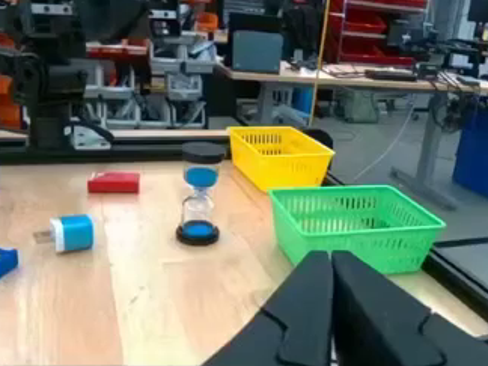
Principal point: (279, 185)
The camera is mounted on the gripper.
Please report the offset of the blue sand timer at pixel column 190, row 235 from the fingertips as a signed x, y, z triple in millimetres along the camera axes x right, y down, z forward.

(-104, 32, 398)

